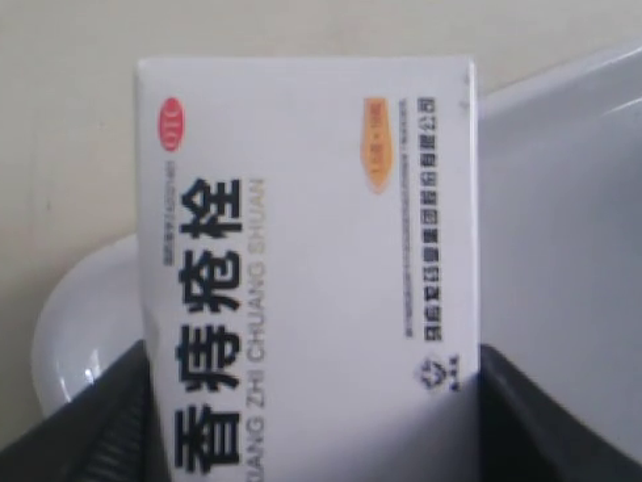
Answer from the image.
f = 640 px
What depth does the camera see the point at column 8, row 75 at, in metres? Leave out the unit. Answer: 0.194
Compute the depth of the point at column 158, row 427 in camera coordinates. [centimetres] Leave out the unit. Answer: 9.5
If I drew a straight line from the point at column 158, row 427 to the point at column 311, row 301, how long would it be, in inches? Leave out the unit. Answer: 1.1
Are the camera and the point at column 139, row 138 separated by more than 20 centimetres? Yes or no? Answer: no
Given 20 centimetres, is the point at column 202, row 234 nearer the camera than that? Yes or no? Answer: yes
